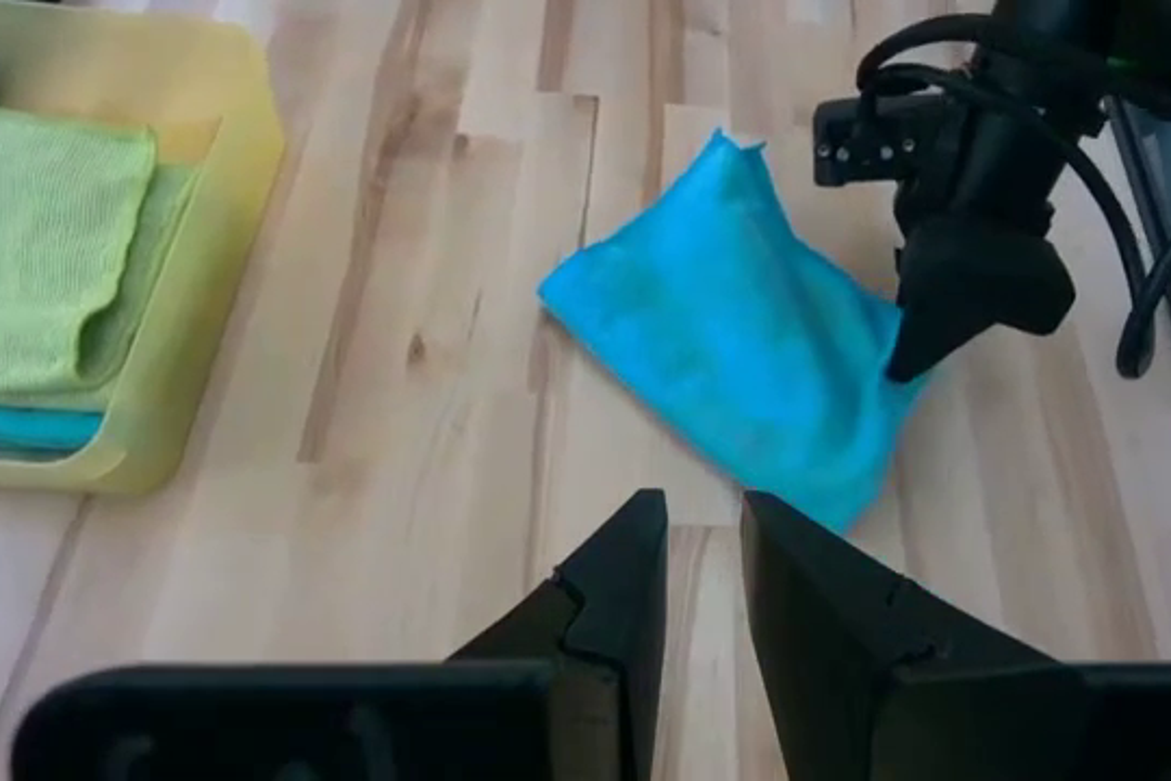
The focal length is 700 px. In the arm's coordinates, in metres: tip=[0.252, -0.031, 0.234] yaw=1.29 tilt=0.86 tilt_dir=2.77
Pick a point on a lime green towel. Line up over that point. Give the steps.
Lime green towel: pixel (44, 176)
Spot straight below the gripper: (613, 691)
Error right in the picture ~ -0.282 m
Error up in the picture ~ 0.217 m
Picture right, in the arm's axes = (cos(yaw), sin(yaw)) = (cos(1.29), sin(1.29)) = (0.277, 0.961)
Picture up, in the arm's axes = (-sin(yaw), cos(yaw)) = (-0.961, 0.277)
Move = error right * picture right + error up * picture up = -0.282 * (0.277, 0.961) + 0.217 * (-0.961, 0.277) = (-0.287, -0.211) m
Goal = tip + move = (0.252, -0.031) + (-0.287, -0.211) = (-0.035, -0.242) m
Length of the move = sqrt((-0.287)**2 + (-0.211)**2) = 0.356 m
Already lined up (within 0.02 m)? 0.356 >= 0.02, so no
